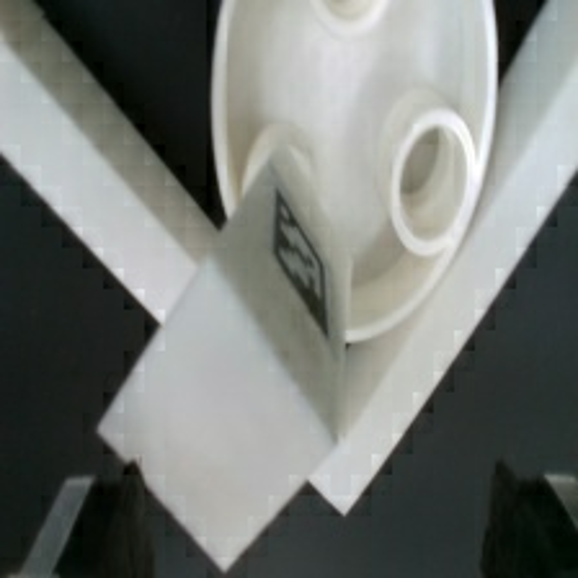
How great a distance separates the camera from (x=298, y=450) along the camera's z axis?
0.083m

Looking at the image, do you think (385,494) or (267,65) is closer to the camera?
(267,65)

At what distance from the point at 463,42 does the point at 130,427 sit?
14.5 cm

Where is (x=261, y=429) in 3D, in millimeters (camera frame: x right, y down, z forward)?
(-6, 16, 82)

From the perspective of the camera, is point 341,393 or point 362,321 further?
point 362,321

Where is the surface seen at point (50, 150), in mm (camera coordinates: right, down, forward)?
(-81, -25, 137)

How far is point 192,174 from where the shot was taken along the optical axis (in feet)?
0.571

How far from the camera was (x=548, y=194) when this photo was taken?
0.159 meters

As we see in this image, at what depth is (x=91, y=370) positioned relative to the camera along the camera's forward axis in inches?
7.68

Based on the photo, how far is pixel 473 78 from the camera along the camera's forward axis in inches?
6.17

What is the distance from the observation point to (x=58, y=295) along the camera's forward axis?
18.3 centimetres

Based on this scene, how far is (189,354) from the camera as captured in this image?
77 mm

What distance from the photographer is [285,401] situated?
0.080m

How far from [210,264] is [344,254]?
0.240ft

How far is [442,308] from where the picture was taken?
0.554 ft

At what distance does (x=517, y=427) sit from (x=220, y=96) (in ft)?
0.637

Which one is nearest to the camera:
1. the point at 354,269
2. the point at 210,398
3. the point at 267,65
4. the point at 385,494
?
the point at 210,398

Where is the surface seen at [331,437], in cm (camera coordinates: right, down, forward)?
(0.8, 1.8, 8.3)

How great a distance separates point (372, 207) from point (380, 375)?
0.136 feet

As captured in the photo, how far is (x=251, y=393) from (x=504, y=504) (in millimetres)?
50

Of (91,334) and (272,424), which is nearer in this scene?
(272,424)

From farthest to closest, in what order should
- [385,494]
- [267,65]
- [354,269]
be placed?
[385,494], [354,269], [267,65]

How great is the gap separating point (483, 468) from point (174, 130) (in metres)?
0.197
